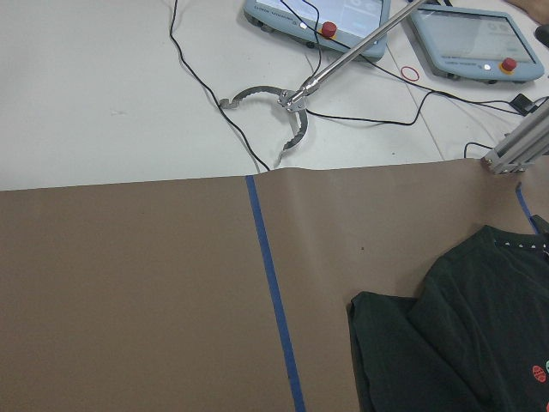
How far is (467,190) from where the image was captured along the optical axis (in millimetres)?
569

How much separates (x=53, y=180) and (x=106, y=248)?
7.76 inches

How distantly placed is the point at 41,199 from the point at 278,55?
20.63 inches

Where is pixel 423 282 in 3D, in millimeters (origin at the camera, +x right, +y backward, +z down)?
(178, -479, 89)

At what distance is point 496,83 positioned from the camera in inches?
35.26

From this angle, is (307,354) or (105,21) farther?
(105,21)

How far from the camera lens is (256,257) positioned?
17.59 inches

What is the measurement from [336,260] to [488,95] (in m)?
0.638

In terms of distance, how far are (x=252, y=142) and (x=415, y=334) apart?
0.384 m

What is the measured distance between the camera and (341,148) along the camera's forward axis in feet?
2.292

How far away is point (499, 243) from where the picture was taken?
0.531 meters

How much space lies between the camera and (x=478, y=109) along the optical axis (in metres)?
0.836

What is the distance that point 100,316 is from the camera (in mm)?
382

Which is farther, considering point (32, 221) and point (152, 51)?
point (152, 51)

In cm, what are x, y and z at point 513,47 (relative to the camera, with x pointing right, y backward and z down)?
(55.8, -92.9, -37.6)

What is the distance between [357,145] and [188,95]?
0.306 metres

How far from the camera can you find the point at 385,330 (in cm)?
43.4

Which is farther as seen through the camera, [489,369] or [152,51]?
[152,51]

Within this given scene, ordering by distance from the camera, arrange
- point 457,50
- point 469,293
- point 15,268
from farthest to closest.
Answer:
point 457,50 > point 469,293 > point 15,268

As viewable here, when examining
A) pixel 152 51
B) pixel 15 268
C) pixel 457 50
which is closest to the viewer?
pixel 15 268

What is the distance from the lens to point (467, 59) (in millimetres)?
863

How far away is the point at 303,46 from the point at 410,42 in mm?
267

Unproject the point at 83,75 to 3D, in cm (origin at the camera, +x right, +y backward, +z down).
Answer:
(-31.0, -64.6, -21.5)
